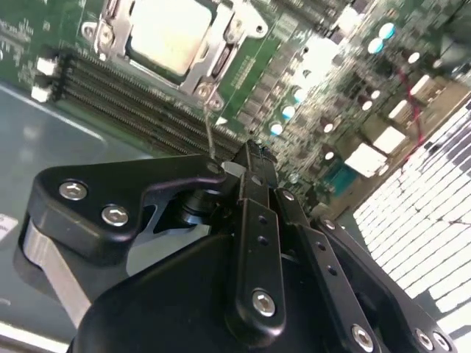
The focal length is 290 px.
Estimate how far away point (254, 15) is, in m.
0.175
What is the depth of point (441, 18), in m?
0.172
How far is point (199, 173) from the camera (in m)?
0.103
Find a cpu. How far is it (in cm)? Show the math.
Pixel: (165, 31)
Endpoints: (132, 13), (198, 45)
Span in the image = √((198 − 132)² + (45 − 13)²) = 73 px
Physical span ≈ 4.3 cm
Depth = focal length × physical span / span in the image = 290 × 4.3 / 73 = 17.1 cm
